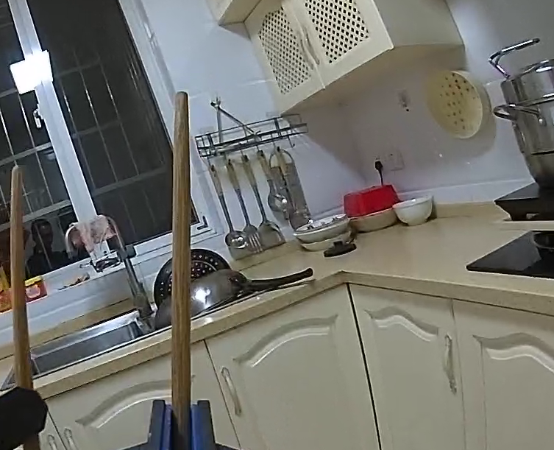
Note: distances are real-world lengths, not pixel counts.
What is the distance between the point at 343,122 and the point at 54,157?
120.5 centimetres

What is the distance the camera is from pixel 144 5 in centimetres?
165.8

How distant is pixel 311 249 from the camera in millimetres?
1700

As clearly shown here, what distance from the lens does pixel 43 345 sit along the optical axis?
4.535 ft

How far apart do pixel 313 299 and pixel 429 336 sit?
0.350 metres

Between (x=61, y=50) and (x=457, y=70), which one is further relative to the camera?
(x=61, y=50)

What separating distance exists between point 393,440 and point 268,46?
4.826 feet

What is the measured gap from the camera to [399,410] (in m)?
1.175

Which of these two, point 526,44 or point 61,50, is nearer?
point 526,44

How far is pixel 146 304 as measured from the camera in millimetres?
1445

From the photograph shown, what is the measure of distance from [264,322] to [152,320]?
0.431 metres

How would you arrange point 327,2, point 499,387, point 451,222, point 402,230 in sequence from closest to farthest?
point 499,387 → point 327,2 → point 451,222 → point 402,230

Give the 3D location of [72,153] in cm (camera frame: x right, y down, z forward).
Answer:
(-76.0, -29.3, 159.6)

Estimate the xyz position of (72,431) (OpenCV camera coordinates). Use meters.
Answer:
(-0.489, 0.500, 0.942)

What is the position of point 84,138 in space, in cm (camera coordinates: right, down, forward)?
(-71.9, -35.4, 161.8)

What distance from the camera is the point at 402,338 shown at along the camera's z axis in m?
1.086

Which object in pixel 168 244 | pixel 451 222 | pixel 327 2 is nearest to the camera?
pixel 327 2

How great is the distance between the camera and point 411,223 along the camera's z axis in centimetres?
163.1

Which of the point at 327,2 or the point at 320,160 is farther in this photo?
the point at 320,160

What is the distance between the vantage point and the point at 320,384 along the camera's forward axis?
4.026ft

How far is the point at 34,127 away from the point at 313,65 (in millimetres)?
1054

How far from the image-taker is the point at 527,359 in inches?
28.60

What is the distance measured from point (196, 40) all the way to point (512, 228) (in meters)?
1.345
